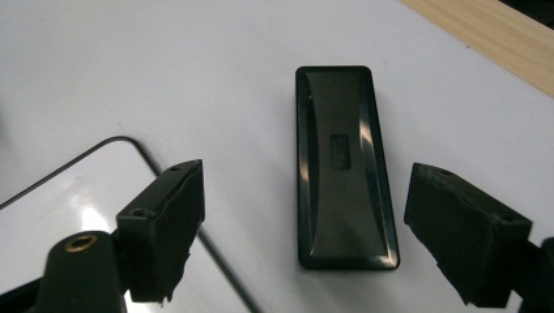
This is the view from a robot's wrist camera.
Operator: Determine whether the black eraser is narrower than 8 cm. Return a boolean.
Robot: True
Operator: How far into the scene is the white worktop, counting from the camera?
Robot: I'd estimate 22.4 cm.
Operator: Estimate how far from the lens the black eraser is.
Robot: Around 15.1 cm.
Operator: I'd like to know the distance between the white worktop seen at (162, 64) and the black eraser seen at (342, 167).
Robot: Just about 16.5 cm.
